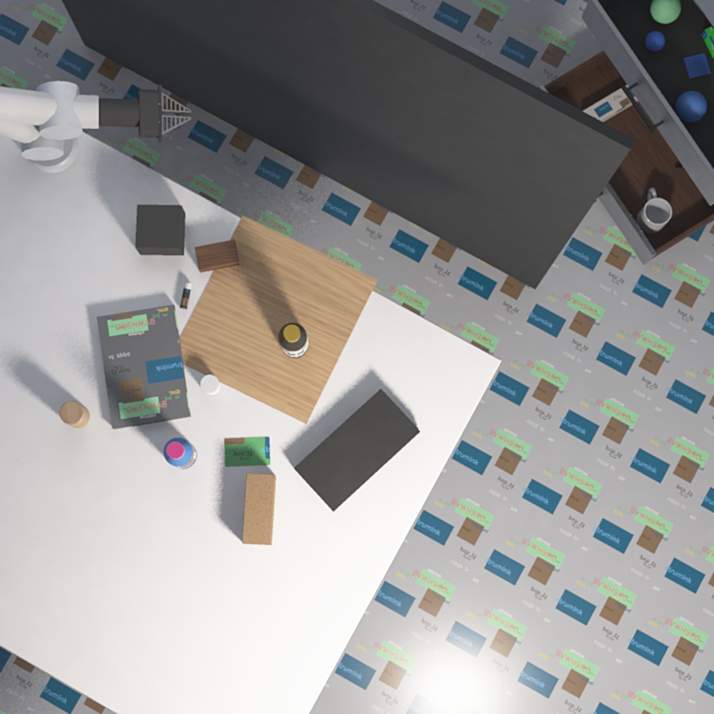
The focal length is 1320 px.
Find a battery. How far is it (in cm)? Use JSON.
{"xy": [185, 295], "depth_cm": 252.1}
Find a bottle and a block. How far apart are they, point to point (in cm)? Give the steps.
Bottle: pixel (180, 453), depth ≈ 237.0 cm
Block: pixel (217, 255), depth ≈ 252.2 cm
Gap in the image plane ≈ 36.9 cm
Depth gap = 252.2 - 237.0 = 15.2 cm
Distance = √(gap in the image plane² + depth gap²) = √(36.9² + 15.2²) = 39.9 cm
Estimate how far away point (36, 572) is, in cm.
245.3
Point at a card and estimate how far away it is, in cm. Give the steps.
Location: (247, 451)
Edge pixels: (224, 452), (270, 450)
Apparent size = √((270 - 224)² + (452 - 450)²) = 46 px
Actual size ≈ 8.6 cm
Depth = focal length × actual size / apparent size = 1320 × 8.6 / 46 = 246.8 cm
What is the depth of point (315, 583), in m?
2.45
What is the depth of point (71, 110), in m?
2.40
